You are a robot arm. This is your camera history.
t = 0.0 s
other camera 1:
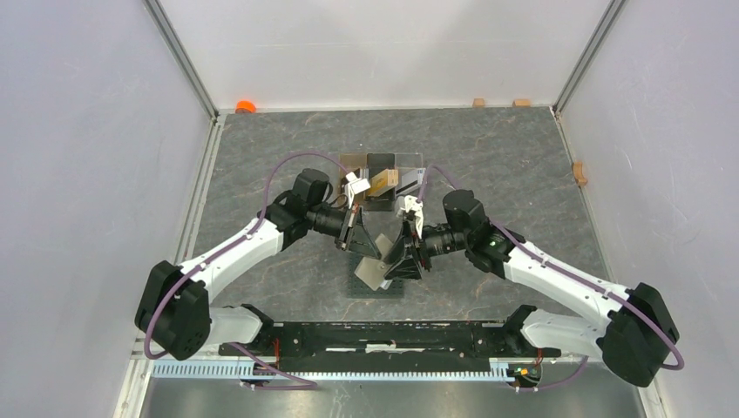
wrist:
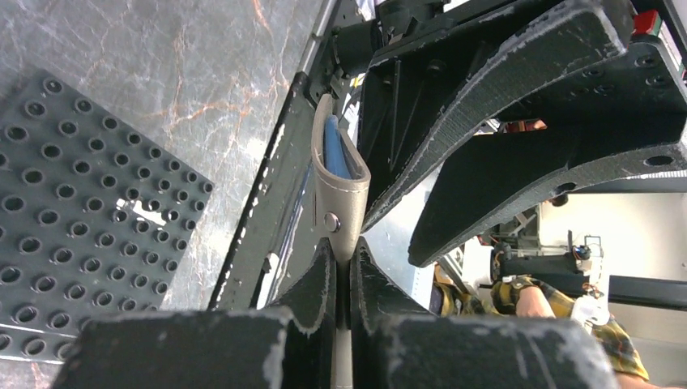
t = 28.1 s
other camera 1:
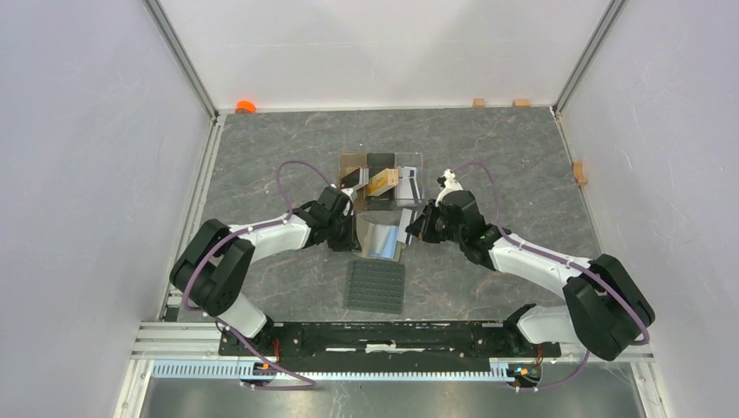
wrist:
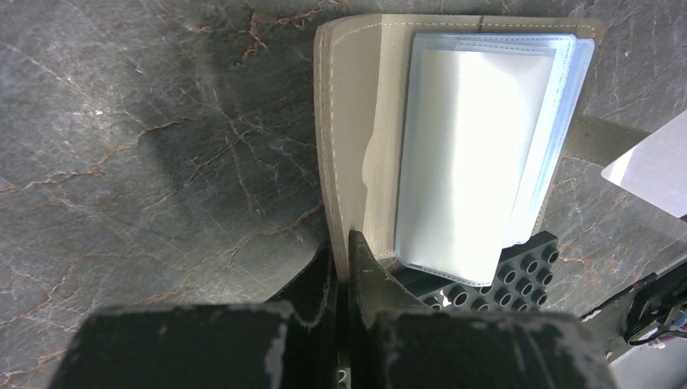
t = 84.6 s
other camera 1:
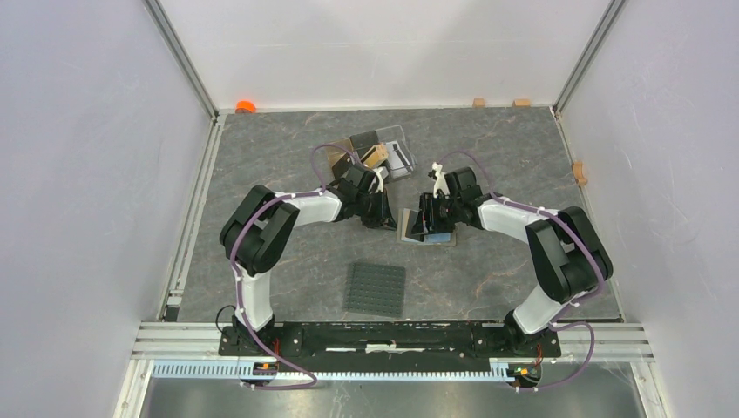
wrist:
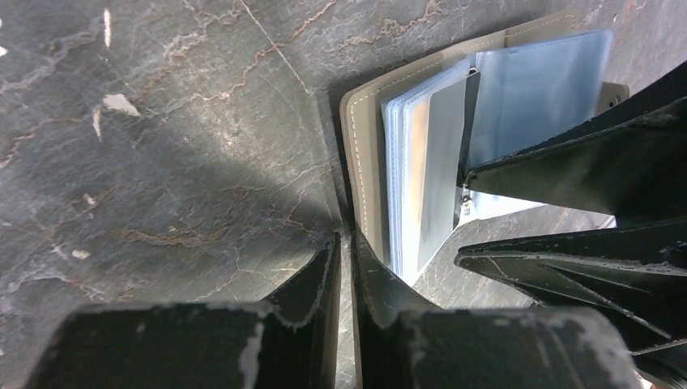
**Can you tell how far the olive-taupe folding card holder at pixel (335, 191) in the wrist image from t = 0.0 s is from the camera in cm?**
about 10.4 cm

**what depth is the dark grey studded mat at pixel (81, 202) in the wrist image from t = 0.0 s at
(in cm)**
about 20.2 cm

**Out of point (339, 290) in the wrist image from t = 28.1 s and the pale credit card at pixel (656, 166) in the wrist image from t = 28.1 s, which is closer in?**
point (339, 290) in the wrist image from t = 28.1 s

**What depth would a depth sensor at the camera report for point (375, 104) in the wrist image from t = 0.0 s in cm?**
about 16.6 cm

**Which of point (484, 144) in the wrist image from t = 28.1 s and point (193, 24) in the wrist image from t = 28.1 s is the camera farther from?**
point (484, 144) in the wrist image from t = 28.1 s

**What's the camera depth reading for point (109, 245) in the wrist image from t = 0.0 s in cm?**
about 21.3 cm

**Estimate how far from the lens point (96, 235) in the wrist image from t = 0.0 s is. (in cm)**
about 20.9 cm

